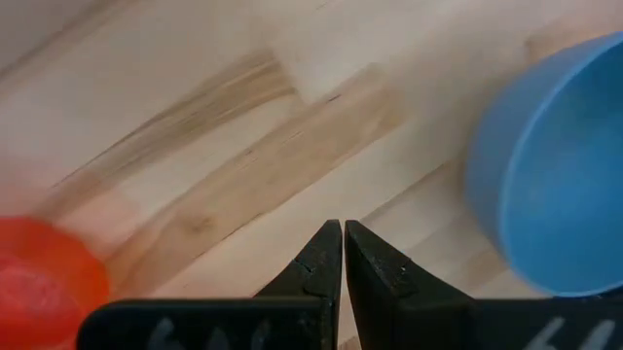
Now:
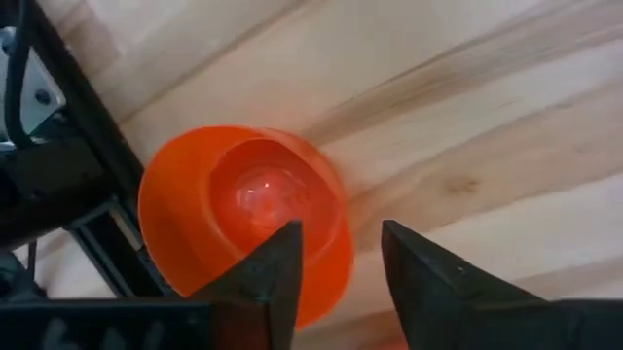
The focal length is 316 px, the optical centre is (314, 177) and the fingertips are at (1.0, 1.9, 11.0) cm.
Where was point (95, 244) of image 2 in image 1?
out of view
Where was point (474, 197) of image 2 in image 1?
[214, 231]
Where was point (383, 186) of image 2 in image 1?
[131, 242]
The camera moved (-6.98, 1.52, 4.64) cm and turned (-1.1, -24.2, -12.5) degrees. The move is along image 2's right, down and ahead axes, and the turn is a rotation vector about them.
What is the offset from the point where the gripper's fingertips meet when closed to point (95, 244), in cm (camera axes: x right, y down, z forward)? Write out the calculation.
In image 1: out of view, so can't triangulate
Estimated depth ≈ 21.4 cm
Right of the camera ≈ -15.0 cm
Down from the camera ≈ 4.6 cm
Offset = (right, down, depth) - fingertips = (-15.0, 4.6, 21.4) - (1.0, 1.9, 11.0) = (-16.0, 2.7, 10.4) cm
Between the fingers? no
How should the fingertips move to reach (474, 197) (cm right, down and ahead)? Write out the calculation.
In image 1: (214, 231)
Lens distortion: small
Without the rotation = (214, 231) rotated by (1.1, 24.2, 12.5) degrees = (342, 215)
Disparity in x = 342 - 474 = -132 px
Pixels from centre = 342 - 314 = 28 px
Depth = (focal length * move right - pixels from centre * move ahead) / disparity = (316 * (-6.98) - 28 * 4.64) / (-132) = (-2205.68 - 129.92) / (-132) = -2335.6 / (-132) = 17.7 cm
Right of the camera = (x - centre x) * depth / focal length = (474 - 314) * 17.7 / 316 = 9.0 cm
Down from the camera = (y - centre y) * depth / focal length = (197 - 177) * 17.7 / 316 = 1.1 cm
Offset = (right, down, depth) - fingertips = (9.0, 1.1, 17.7) - (1.0, 1.9, 11.0) = (8.0, -0.8, 6.7) cm
Between the fingers? no
